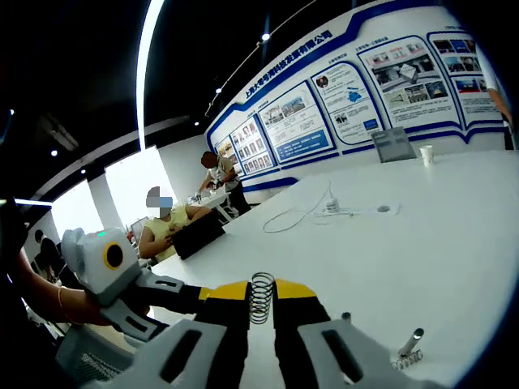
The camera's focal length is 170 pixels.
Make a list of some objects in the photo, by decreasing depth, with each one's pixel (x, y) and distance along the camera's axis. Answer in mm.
1. gray mesh chair: [393, 144]; 1299 mm
2. black laptop: [202, 232]; 654 mm
3. white charger: [332, 205]; 499 mm

